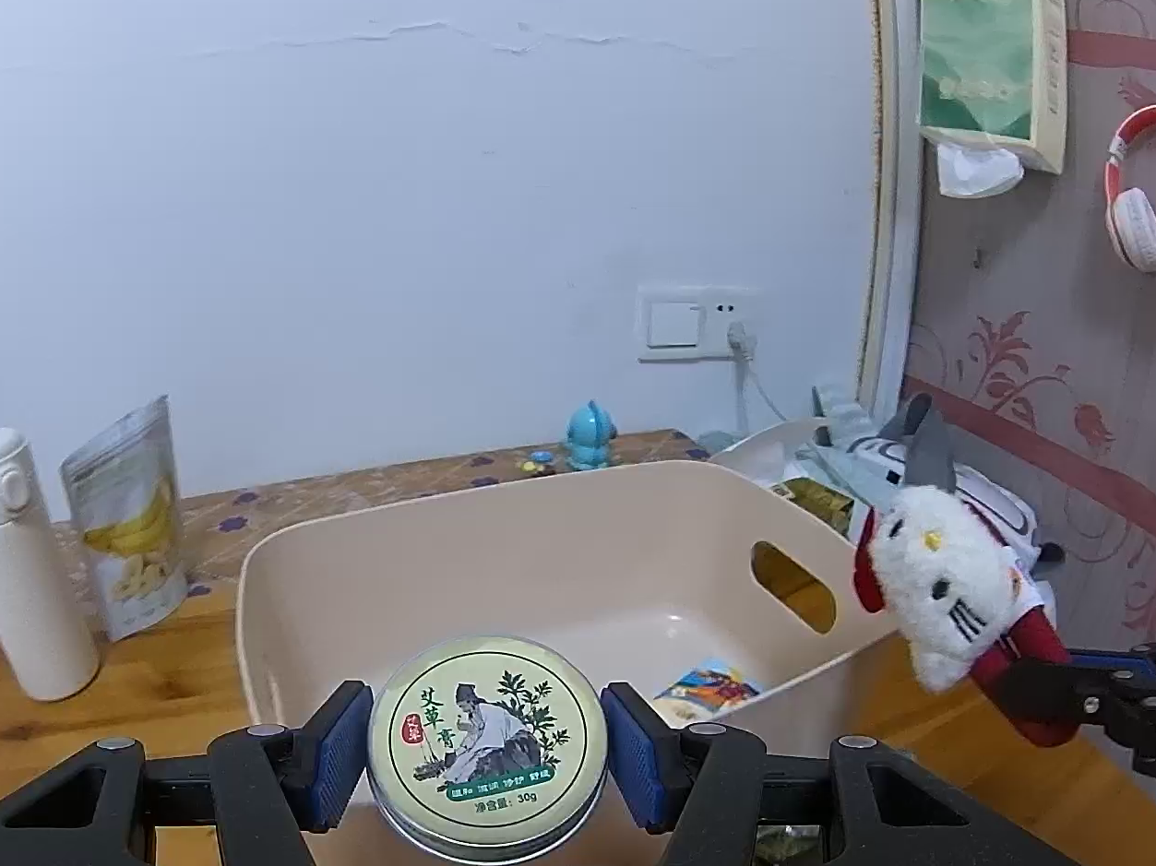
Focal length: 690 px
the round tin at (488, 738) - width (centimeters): 4.7
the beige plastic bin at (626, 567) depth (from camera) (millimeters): 452
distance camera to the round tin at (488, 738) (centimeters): 13.2
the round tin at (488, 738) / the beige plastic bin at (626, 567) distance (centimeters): 33.4
